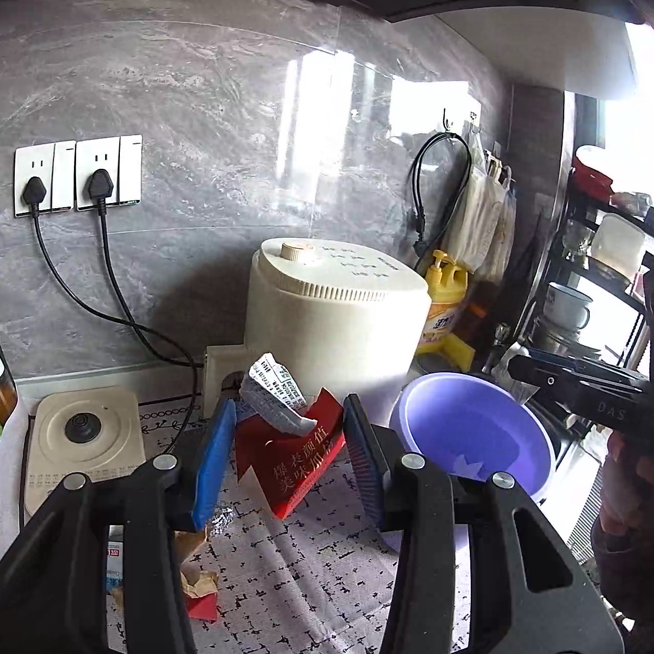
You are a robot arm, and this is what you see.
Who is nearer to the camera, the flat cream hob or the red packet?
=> The red packet.
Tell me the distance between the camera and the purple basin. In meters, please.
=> 0.339 m.
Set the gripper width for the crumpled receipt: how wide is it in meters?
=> 0.018 m.
